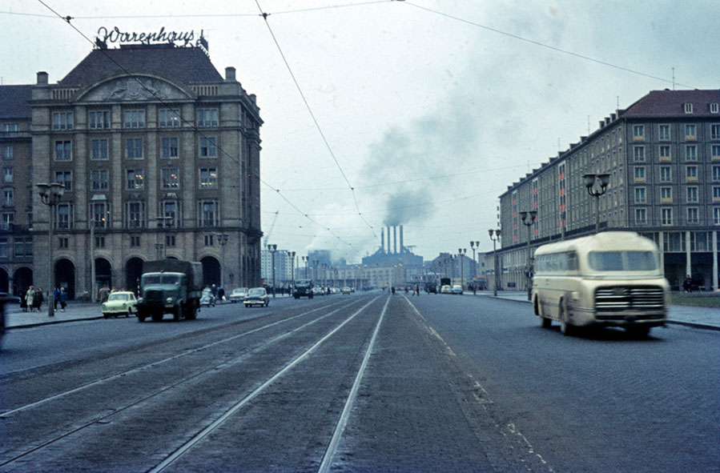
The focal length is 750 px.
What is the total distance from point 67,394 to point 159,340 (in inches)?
439

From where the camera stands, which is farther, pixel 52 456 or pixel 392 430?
pixel 392 430

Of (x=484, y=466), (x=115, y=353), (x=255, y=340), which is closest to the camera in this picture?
(x=484, y=466)

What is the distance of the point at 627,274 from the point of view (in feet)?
63.8

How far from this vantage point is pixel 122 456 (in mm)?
6536

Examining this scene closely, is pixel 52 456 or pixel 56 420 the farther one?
pixel 56 420

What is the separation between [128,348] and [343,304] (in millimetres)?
40878

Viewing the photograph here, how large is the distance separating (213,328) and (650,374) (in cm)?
1867

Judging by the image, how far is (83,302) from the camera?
241 ft

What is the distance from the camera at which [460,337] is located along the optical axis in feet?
70.0

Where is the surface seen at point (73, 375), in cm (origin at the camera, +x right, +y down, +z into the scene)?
(-491, 239, 1280)

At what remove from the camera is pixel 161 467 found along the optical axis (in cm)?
611

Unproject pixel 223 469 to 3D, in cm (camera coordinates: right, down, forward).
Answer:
(-111, 189, 607)

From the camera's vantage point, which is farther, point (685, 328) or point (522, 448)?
point (685, 328)

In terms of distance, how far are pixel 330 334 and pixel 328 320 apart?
9.59 m

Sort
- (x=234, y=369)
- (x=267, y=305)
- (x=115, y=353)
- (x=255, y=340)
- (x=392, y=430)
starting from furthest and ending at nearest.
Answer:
(x=267, y=305) → (x=255, y=340) → (x=115, y=353) → (x=234, y=369) → (x=392, y=430)

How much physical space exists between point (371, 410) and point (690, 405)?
388cm

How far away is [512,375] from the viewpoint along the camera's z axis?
1220 cm

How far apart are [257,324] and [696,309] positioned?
1994 centimetres

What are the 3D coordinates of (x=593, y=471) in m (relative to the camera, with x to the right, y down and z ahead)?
(1.87, 1.89, 5.98)

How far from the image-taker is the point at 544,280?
23.9 meters

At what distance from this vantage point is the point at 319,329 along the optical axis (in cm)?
2586

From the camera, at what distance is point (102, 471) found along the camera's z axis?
6.00 meters
